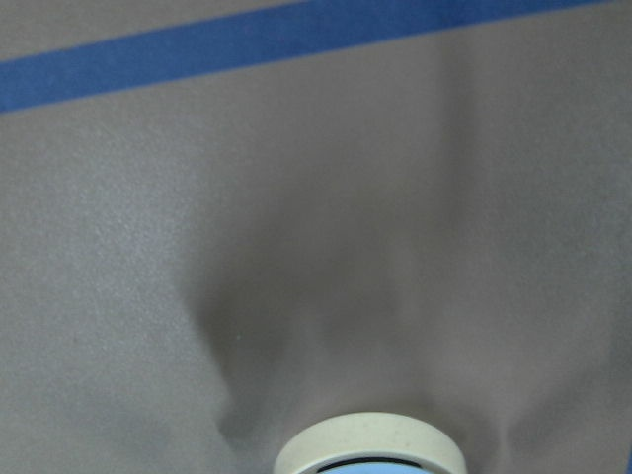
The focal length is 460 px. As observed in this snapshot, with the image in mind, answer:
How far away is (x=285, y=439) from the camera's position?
0.514 ft

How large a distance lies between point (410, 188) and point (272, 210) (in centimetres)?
3.5

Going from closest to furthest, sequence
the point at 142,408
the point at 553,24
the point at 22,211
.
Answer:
the point at 553,24, the point at 22,211, the point at 142,408

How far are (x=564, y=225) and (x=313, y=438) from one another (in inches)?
3.84

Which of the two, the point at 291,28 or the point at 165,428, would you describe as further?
the point at 165,428

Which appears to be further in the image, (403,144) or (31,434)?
(31,434)

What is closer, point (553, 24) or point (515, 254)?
point (553, 24)

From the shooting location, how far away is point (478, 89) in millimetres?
103

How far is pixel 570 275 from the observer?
0.125 metres

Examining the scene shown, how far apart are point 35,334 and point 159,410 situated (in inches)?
1.78

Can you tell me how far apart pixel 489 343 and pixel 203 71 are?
4.26 inches

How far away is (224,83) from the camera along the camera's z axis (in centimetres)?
10.3

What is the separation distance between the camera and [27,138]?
0.109 m

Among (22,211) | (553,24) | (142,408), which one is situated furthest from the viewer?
(142,408)

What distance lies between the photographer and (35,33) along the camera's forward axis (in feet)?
0.323

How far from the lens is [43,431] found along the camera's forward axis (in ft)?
0.514

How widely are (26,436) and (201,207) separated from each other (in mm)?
113

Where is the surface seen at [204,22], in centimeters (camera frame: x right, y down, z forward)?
(-2.4, -4.6, 9.7)

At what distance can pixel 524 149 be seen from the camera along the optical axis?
0.109 m

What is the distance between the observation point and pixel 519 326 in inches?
5.25

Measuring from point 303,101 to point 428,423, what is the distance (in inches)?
4.39

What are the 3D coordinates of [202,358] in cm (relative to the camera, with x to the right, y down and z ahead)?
(-3.5, 3.7, 14.1)

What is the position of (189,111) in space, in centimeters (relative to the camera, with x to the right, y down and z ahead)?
(-2.9, -3.0, 10.6)
